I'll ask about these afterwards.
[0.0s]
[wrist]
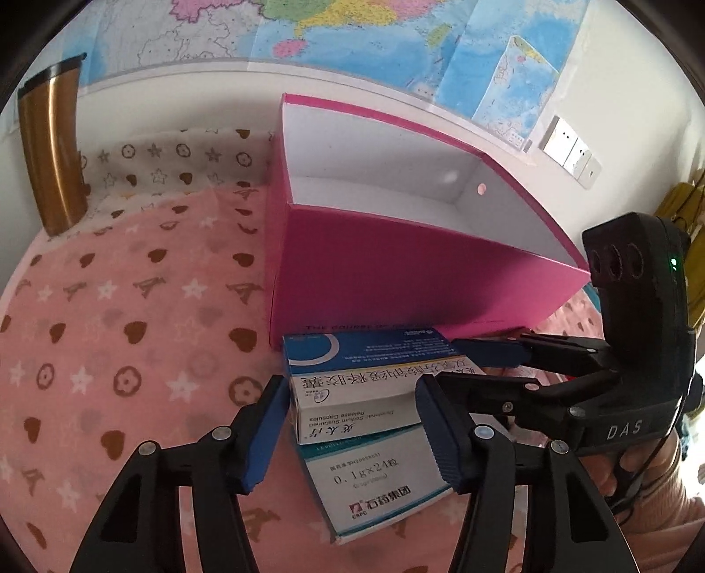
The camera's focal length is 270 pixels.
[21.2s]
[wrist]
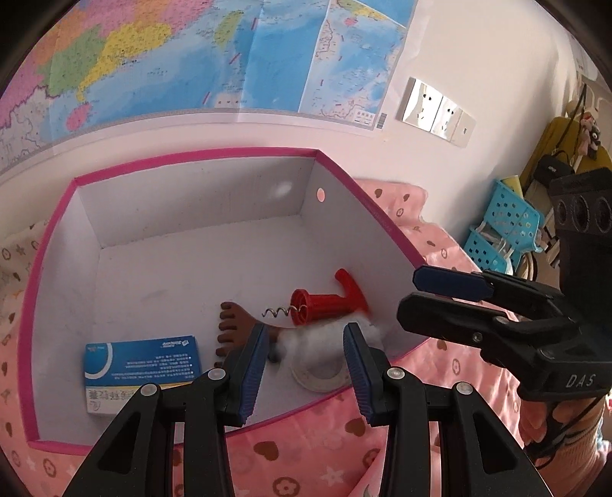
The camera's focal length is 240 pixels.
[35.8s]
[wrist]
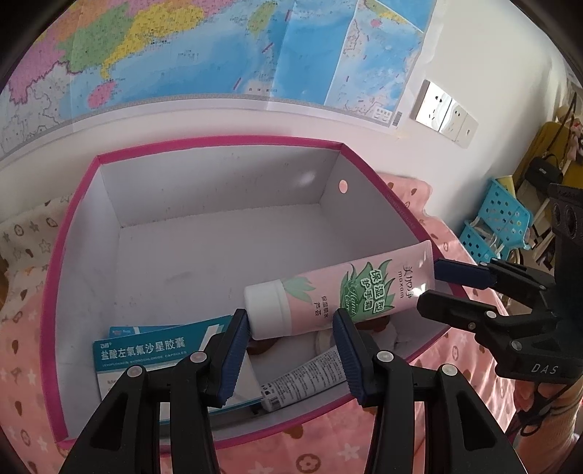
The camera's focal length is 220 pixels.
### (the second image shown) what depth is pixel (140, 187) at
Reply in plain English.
Pixel (140, 187) sits about 19.3 cm away.

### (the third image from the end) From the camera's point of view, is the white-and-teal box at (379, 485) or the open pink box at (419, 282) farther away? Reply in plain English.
The open pink box is further away.

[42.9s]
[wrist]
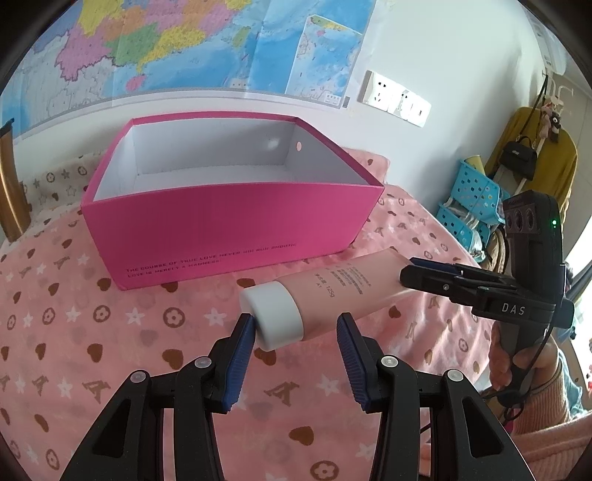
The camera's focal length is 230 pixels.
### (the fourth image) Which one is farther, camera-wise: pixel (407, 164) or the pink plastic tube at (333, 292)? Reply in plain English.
I'd go with pixel (407, 164).

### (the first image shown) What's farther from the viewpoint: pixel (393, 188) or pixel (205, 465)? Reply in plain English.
Pixel (393, 188) is more distant.

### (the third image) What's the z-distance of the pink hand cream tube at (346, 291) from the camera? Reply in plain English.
The pink hand cream tube at (346, 291) sits about 12.8 cm away.

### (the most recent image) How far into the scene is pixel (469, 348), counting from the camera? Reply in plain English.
Close to 22.6 cm.

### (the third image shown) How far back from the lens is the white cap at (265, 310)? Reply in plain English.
11.3 cm.

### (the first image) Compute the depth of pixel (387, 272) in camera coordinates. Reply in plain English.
Roughly 12.2 cm.

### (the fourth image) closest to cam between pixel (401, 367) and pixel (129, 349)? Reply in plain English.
Pixel (401, 367) is nearer.

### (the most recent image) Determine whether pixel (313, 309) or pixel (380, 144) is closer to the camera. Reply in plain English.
Pixel (313, 309) is nearer.

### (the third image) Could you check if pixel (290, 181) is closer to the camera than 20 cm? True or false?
False

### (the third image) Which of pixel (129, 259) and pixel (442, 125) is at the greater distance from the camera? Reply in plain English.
Pixel (442, 125) lies farther out.

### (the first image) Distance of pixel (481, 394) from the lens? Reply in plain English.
It's about 10.6 cm away.

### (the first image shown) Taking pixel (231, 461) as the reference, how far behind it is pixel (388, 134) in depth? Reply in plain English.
Pixel (388, 134) is 21.4 cm farther back.

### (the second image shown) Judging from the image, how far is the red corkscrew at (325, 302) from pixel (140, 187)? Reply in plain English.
It comes to 22.7 cm.

